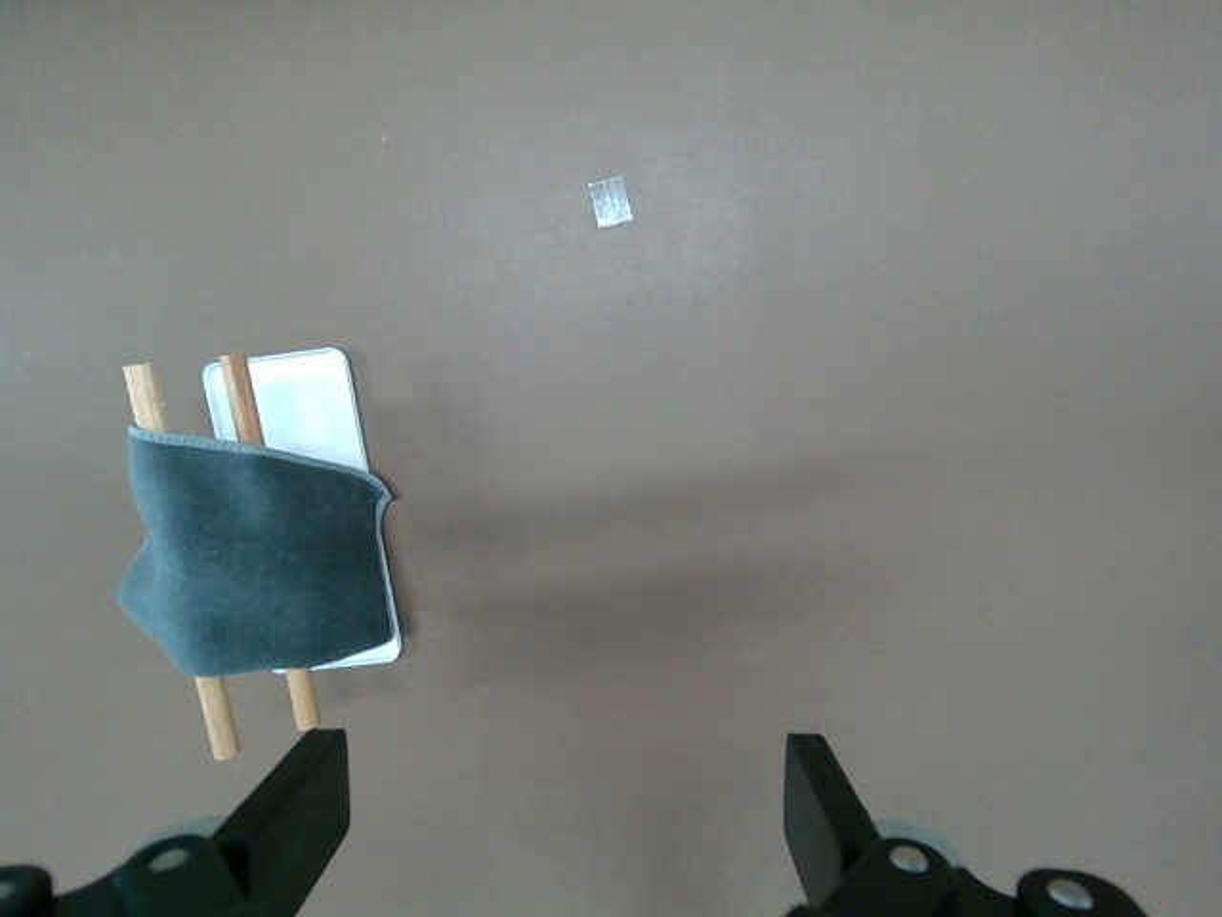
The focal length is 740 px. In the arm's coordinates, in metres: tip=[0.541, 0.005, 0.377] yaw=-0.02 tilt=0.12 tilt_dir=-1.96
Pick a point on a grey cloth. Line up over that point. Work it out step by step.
Grey cloth: pixel (256, 574)
Going straight down, the gripper lands at: (626, 445)
Gap right in the image ≈ -0.216 m
Gap up in the image ≈ -0.053 m
Image right, in the arm's axes = (cos(yaw), sin(yaw)) = (cos(-0.02), sin(-0.02)) = (1.000, -0.020)
Image up, in the arm's axes = (-sin(yaw), cos(yaw)) = (0.020, 1.000)
Move = gap right × image right + gap up × image up = -0.216 × (1.000, -0.020) + (-0.053) × (0.020, 1.000) = (-0.217, -0.049) m
Target = tip + move = (0.541, 0.005) + (-0.217, -0.049) = (0.324, -0.044) m
Distance to move = √((-0.217)² + (-0.049)²) = 0.222 m
Already lined up (within 0.02 m)? 0.222 ≥ 0.02, so no
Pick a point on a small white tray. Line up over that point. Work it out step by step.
Small white tray: pixel (302, 390)
Going straight down, the gripper lands at: (626, 445)
Gap right in the image ≈ -0.233 m
Gap up in the image ≈ 0.043 m
Image right, in the arm's axes = (cos(yaw), sin(yaw)) = (cos(-0.02), sin(-0.02)) = (1.000, -0.020)
Image up, in the arm's axes = (-sin(yaw), cos(yaw)) = (0.020, 1.000)
Move = gap right × image right + gap up × image up = -0.233 × (1.000, -0.020) + 0.043 × (0.020, 1.000) = (-0.232, 0.048) m
Target = tip + move = (0.541, 0.005) + (-0.232, 0.048) = (0.309, 0.053) m
Distance to move = √((-0.232)² + 0.048²) = 0.237 m
Already lined up (within 0.02 m)? 0.237 ≥ 0.02, so no
